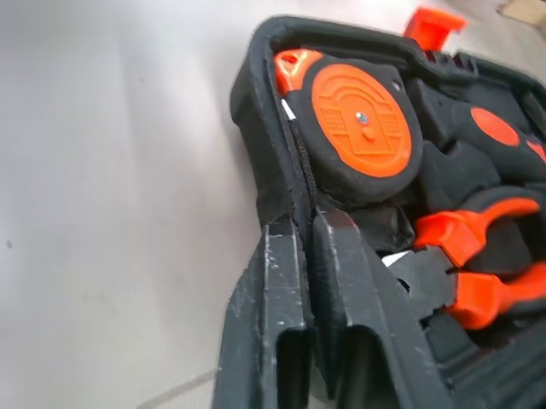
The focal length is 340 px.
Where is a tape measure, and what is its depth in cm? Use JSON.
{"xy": [351, 106], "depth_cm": 10.6}
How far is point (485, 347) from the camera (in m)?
0.097
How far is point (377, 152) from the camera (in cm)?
10.3
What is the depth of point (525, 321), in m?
0.105
